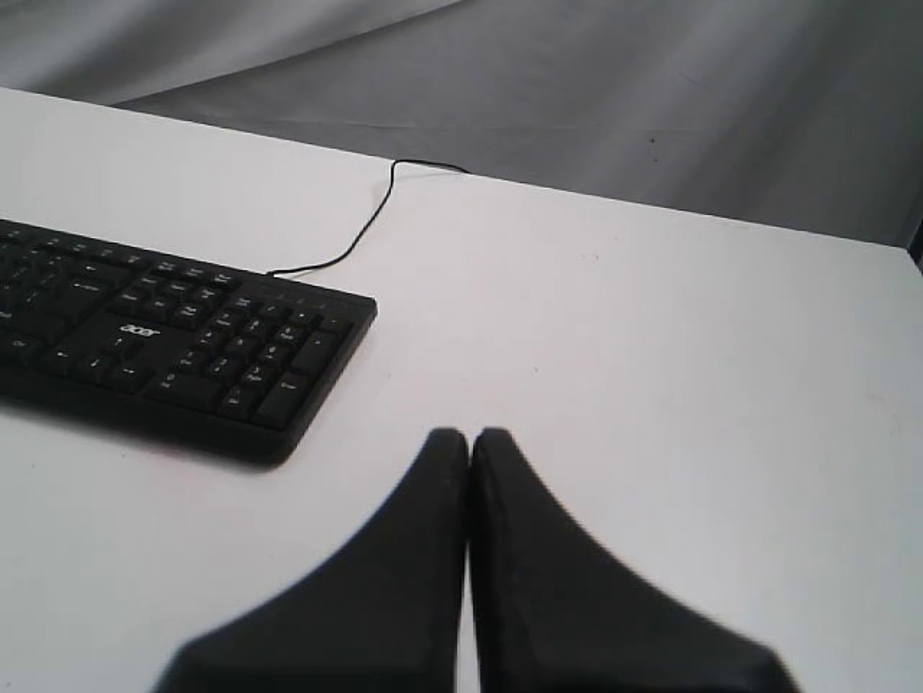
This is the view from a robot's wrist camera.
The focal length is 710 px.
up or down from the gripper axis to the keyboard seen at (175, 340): down
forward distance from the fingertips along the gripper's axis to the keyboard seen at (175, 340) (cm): 26.5
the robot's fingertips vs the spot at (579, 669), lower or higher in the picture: higher
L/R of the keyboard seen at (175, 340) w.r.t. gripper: left
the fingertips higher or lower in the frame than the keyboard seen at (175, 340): lower
